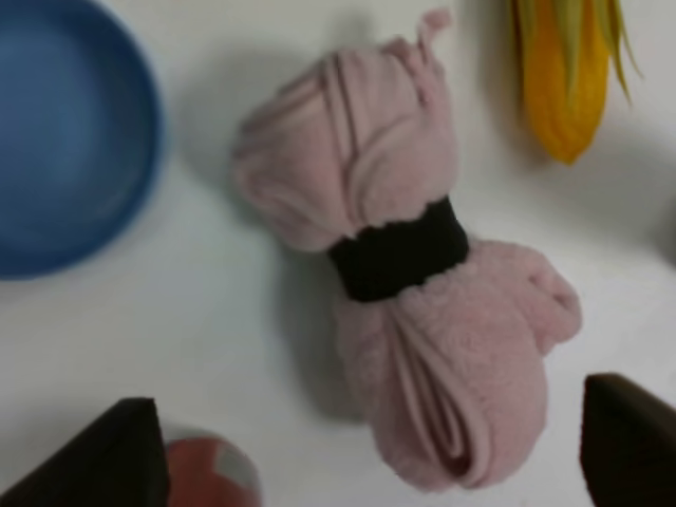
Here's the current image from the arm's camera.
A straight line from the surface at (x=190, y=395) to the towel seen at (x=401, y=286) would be 11.3cm long.
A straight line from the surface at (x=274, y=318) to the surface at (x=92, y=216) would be 8.9cm long.
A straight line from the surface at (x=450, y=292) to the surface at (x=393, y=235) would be 2.9cm long.
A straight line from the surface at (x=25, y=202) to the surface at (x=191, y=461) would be 12.6cm long.
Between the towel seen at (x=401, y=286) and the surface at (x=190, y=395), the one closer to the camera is the towel seen at (x=401, y=286).
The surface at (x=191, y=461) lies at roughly 26.3cm from the camera.
